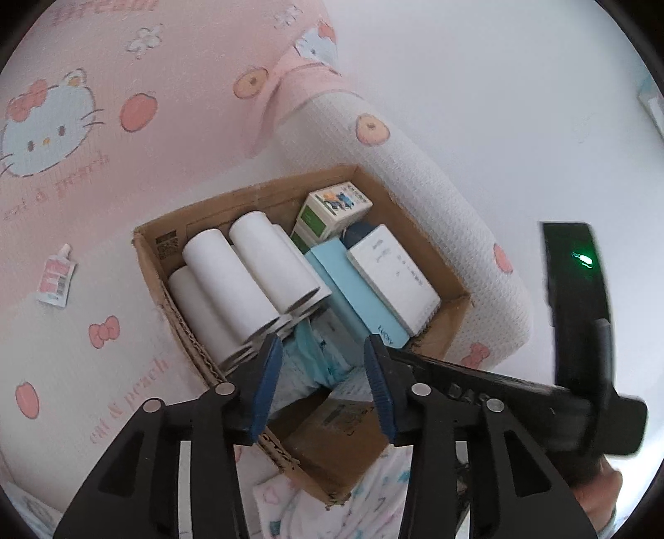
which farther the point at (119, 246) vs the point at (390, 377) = The point at (119, 246)
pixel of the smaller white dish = Not in this picture
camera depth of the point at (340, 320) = 290 millimeters
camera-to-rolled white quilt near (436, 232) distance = 332 millimeters
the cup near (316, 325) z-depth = Not in frame
